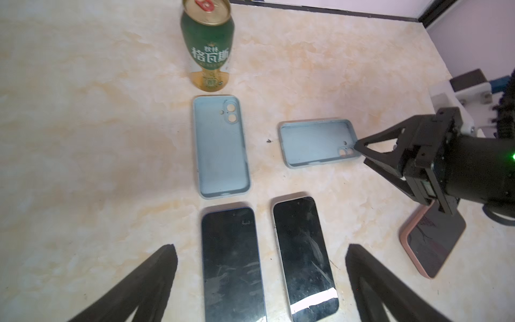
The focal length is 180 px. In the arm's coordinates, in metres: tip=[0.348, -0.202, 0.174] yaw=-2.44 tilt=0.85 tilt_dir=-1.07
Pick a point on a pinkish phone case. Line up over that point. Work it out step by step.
Pinkish phone case: pixel (412, 251)
Going straight down, the gripper lands at: (232, 239)
Gap right in the image ≈ 0.290 m
Gap up in the image ≈ -0.024 m
Image right, in the arm's axes = (cos(yaw), sin(yaw)) = (cos(-2.44), sin(-2.44)) = (-0.764, -0.645)
Image up, in the arm's axes = (-sin(yaw), cos(yaw)) = (0.645, -0.764)
Move = gap right × image right + gap up × image up = 0.290 × (-0.764, -0.645) + (-0.024) × (0.645, -0.764) = (-0.237, -0.169) m
New position = tip + move = (0.348, -0.202) + (-0.237, -0.169) = (0.111, -0.371) m
Length of the move = √((-0.237)² + (-0.169)²) = 0.291 m
Already lined up (within 0.02 m)? 0.291 ≥ 0.02, so no
